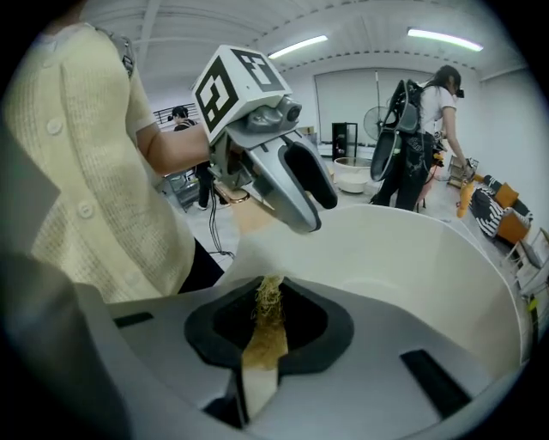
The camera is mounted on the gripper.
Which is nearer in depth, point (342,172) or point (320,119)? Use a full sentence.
Between point (320,119) and point (342,172), the nearer to the camera turns out to be point (342,172).

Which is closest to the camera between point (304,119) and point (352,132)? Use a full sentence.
For point (304,119) versus point (352,132), closer to the camera is point (352,132).

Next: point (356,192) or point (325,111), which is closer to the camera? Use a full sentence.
Of point (356,192) and point (325,111), the lower depth value goes to point (356,192).

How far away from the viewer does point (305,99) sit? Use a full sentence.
Relative to the camera, point (305,99) sits at a depth of 10.4 feet.

